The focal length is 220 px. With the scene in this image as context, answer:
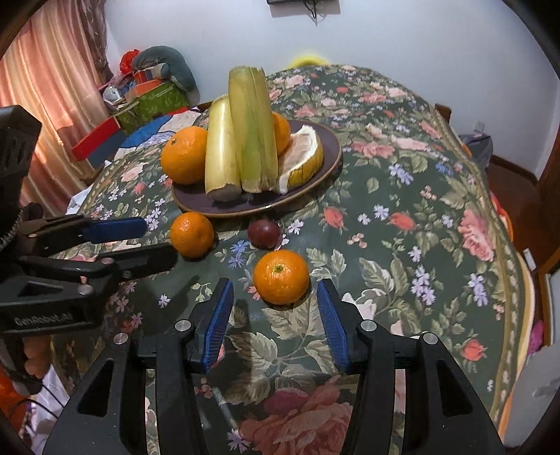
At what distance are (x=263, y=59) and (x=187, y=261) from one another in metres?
1.488

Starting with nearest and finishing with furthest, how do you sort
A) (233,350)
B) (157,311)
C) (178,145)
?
(233,350) → (157,311) → (178,145)

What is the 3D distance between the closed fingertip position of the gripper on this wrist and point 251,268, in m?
0.031

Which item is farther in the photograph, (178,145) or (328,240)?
(178,145)

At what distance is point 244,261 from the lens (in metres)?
0.158

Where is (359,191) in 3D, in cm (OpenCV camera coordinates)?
(7.7, -3.6, 18.1)

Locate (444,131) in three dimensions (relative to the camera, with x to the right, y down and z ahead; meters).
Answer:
(0.362, -0.214, 0.314)

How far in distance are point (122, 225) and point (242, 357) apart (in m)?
0.136

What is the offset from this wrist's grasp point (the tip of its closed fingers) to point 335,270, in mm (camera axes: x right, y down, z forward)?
(40, -11, 10)

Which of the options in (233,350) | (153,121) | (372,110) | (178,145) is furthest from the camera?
(153,121)

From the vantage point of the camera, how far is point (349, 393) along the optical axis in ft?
0.292

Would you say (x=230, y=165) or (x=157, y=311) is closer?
(x=157, y=311)

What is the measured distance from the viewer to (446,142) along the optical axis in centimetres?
27.6

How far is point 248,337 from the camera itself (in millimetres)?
120

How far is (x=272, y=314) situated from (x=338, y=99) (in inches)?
18.15

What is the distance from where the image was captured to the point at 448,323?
0.107 metres

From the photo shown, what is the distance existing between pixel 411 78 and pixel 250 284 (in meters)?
1.500

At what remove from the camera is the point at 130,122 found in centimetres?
122.9

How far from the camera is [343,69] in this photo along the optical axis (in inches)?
17.87

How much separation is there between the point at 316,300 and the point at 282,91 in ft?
1.692

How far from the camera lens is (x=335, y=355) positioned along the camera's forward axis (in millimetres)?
73

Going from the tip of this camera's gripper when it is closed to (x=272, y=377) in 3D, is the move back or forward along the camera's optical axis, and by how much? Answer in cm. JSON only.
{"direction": "back", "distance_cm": 2.8}

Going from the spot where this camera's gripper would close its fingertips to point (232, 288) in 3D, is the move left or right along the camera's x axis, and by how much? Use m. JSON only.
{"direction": "left", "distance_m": 0.023}

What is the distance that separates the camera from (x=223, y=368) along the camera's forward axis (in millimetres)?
108

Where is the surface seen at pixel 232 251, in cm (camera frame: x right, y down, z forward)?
(-3.2, 1.5, 16.7)

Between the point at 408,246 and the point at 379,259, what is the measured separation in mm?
29

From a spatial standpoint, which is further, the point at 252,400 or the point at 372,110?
the point at 372,110
